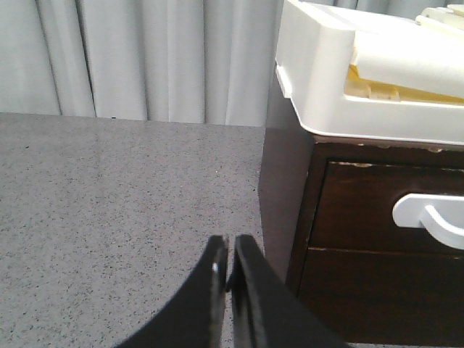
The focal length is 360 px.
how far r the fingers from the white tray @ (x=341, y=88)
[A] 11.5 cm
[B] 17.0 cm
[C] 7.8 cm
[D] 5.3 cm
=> B
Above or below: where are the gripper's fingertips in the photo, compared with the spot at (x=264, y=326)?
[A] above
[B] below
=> A
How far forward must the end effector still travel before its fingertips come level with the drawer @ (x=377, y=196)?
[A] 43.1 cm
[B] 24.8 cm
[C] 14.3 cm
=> C
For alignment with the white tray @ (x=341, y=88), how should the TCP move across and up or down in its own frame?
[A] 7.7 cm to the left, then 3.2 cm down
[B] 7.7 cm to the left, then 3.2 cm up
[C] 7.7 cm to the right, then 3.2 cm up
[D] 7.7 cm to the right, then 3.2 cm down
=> C
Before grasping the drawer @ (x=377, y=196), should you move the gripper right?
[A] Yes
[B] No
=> A
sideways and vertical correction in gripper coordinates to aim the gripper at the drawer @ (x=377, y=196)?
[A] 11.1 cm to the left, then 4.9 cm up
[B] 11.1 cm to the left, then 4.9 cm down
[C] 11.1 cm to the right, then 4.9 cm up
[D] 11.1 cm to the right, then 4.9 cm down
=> D
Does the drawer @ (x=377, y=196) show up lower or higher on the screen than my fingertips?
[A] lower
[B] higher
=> B
